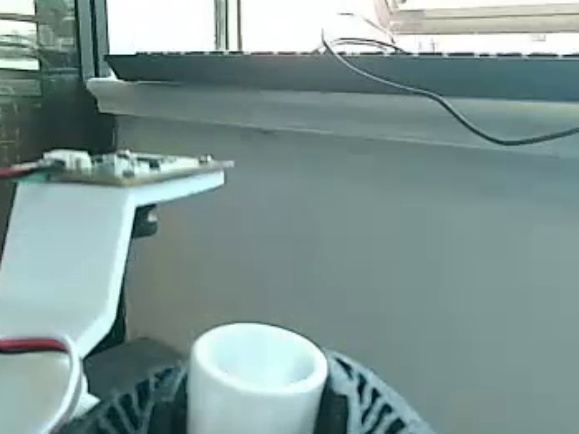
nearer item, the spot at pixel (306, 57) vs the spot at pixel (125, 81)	The spot at pixel (306, 57).
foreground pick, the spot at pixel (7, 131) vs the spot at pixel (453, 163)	The spot at pixel (453, 163).
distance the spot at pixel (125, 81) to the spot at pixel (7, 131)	13 cm.
